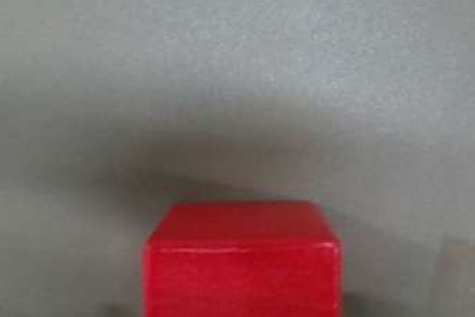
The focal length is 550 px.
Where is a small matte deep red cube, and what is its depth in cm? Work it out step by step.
Pixel: (241, 275)
Edge pixels: (145, 312), (339, 312)
Apparent size = 339 - 145 = 194 px
Physical size: about 5.1 cm
Depth = focal length * physical size / apparent size = 550 * 5.1 / 194 = 14.5 cm
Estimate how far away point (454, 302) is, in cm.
19.3
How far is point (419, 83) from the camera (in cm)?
18.4
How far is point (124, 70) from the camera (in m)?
0.179
